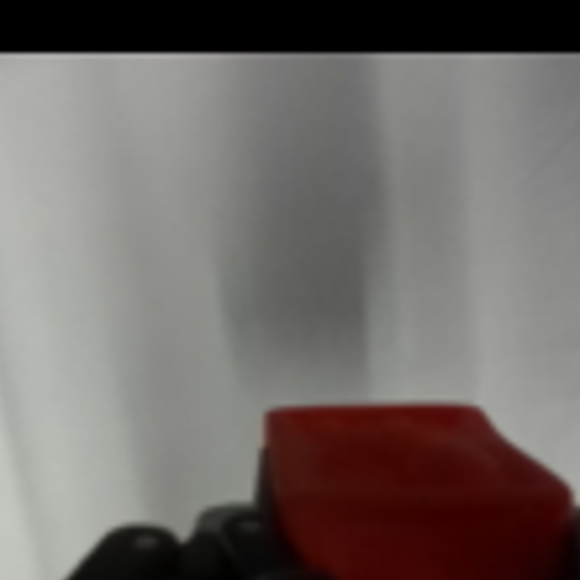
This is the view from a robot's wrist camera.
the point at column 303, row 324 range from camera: 278 mm.
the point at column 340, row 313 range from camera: 278 mm.
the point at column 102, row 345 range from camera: 278 mm.
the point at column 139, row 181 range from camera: 275 mm.
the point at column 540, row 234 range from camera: 277 mm.
